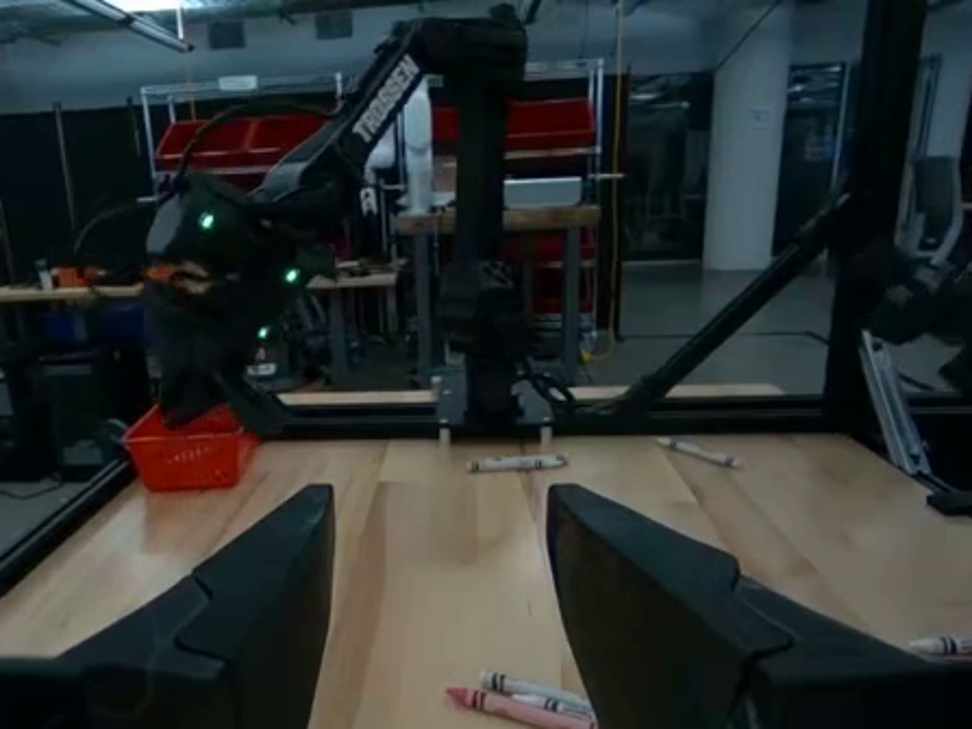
the pink crayon L-R distance from jaws - Right by 40 mm
end effector approach offset of the pink crayon - 196 mm
